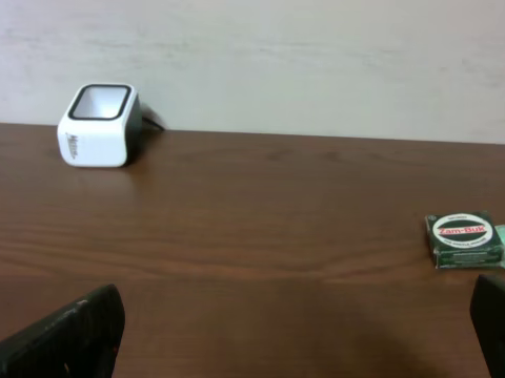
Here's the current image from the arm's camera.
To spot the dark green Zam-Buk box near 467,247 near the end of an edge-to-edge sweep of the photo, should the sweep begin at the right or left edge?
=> Left
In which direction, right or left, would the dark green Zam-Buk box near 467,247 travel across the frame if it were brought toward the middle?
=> Left
